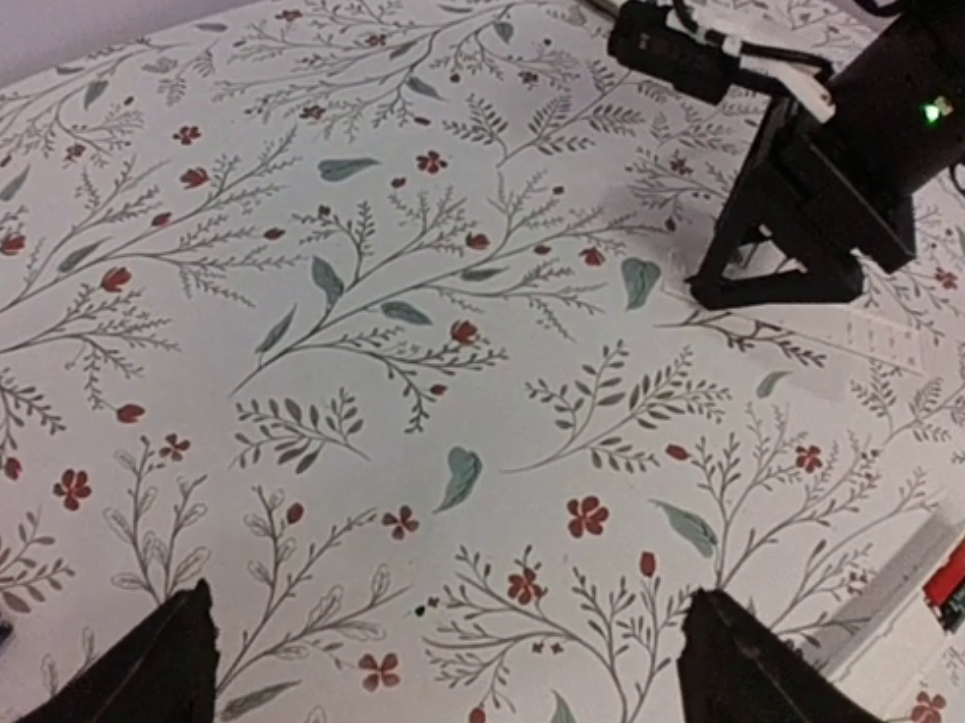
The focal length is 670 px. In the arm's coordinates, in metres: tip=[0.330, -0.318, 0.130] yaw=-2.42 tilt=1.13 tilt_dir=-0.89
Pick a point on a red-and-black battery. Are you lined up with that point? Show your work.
Red-and-black battery: pixel (960, 578)
Going straight down, the gripper lands at: (420, 696)
Error right in the image ~ 0.209 m
Error up in the image ~ 0.016 m
Image right, in the arm's axes = (cos(yaw), sin(yaw)) = (cos(-2.42), sin(-2.42)) = (-0.751, -0.661)
Image up, in the arm's axes = (-sin(yaw), cos(yaw)) = (0.661, -0.751)
Move = error right * image right + error up * image up = 0.209 * (-0.751, -0.661) + 0.016 * (0.661, -0.751) = (-0.146, -0.150) m
Target = tip + move = (0.330, -0.318) + (-0.146, -0.150) = (0.184, -0.468) m
Length of the move = sqrt((-0.146)**2 + (-0.150)**2) = 0.209 m
Lined up (within 0.02 m)? 0.209 >= 0.02, so no
